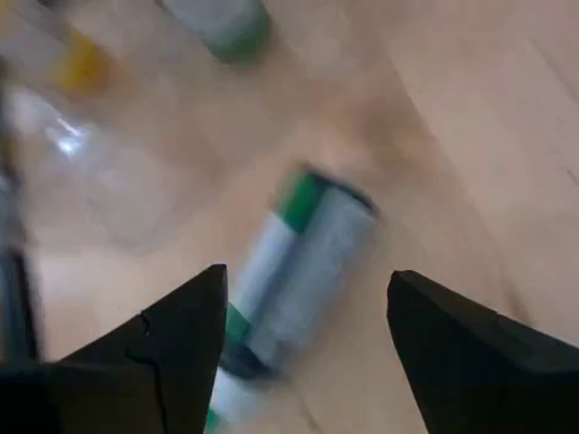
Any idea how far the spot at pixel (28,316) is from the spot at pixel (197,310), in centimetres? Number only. 20.8
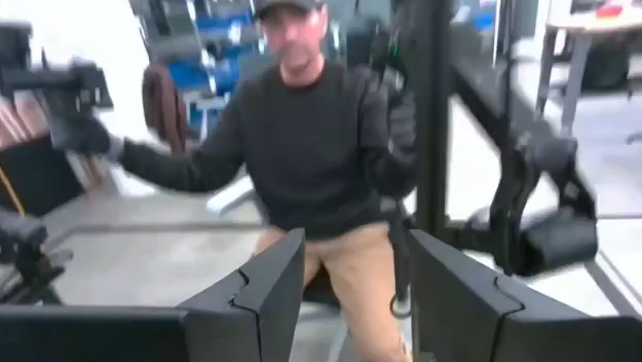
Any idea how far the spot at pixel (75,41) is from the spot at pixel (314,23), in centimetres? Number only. 283.1
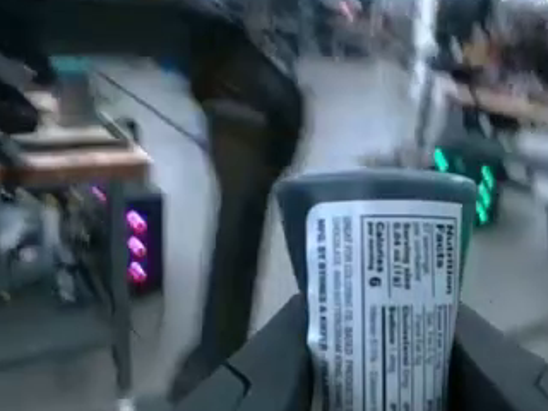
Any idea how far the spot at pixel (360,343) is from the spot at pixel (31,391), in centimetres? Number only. 189.2
